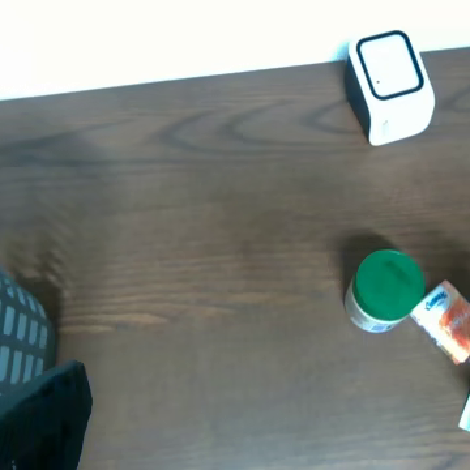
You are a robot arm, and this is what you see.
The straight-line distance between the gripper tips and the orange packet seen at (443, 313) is 39.4 cm.
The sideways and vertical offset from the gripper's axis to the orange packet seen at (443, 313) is 16.5 cm to the right and 20.0 cm down.
